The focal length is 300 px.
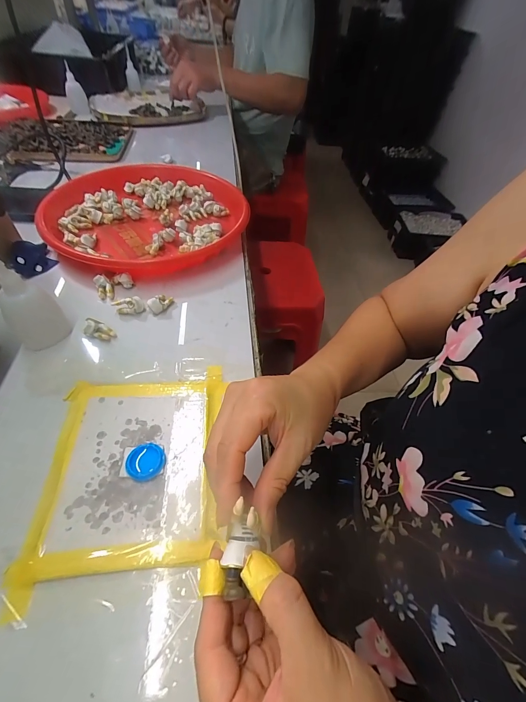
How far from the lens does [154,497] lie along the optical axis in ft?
0.758

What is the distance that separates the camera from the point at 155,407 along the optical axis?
0.279 m

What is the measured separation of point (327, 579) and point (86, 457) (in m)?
0.256

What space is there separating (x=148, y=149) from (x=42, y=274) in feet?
2.228

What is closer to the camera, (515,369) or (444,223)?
(515,369)

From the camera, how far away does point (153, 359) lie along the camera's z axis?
31.8 centimetres

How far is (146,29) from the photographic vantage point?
1904 mm

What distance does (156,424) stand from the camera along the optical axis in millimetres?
270

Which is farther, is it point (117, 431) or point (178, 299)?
point (178, 299)

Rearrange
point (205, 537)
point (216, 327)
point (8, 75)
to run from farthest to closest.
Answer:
point (8, 75) → point (216, 327) → point (205, 537)

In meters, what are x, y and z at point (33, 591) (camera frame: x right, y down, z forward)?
(-0.148, 0.155, 0.194)

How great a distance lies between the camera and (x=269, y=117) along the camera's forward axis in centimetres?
103.8

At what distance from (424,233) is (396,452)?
2154 millimetres

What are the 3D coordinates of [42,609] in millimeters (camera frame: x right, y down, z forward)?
(-139, 163, 191)

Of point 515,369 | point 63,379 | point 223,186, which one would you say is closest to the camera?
point 515,369

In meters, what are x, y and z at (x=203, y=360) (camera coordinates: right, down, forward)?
(-0.063, 0.010, 0.320)

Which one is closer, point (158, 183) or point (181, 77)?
point (158, 183)

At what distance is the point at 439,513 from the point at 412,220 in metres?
2.204

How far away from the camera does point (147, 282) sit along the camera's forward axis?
1.282 ft

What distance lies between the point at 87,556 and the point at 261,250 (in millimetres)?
784

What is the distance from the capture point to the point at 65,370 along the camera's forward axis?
0.984 ft

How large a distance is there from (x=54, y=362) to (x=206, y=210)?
1.084 ft

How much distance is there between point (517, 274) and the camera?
184 millimetres
